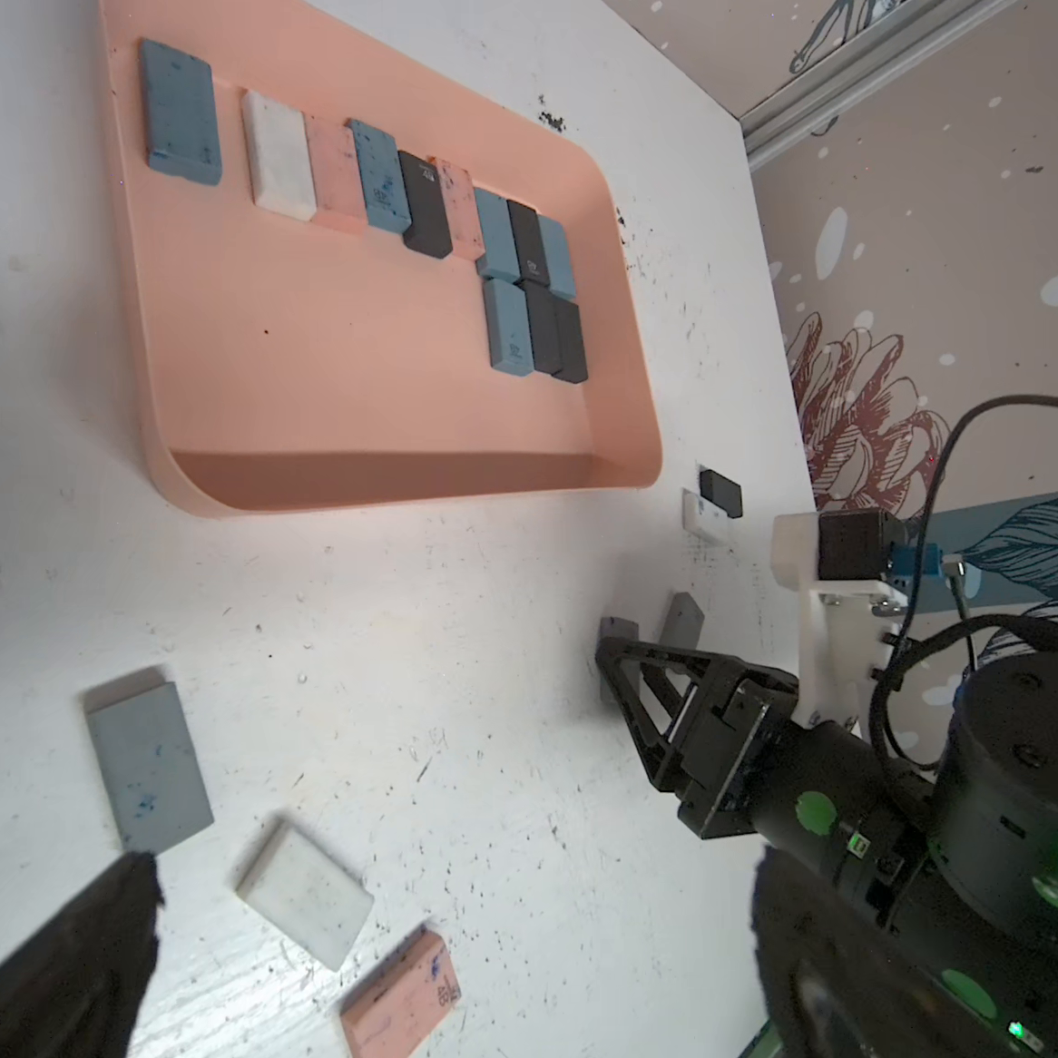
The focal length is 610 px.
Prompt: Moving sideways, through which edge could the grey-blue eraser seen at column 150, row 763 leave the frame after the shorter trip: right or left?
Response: left

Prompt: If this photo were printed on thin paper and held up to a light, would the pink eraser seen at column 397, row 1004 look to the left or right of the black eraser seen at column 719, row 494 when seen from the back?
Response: right

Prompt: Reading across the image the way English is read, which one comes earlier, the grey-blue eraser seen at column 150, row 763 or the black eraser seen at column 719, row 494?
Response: the grey-blue eraser

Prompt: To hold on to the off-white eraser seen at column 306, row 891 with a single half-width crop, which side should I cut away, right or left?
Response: right

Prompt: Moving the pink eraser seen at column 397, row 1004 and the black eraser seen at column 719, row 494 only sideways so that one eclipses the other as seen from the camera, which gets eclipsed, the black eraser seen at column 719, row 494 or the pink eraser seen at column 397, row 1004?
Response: the black eraser

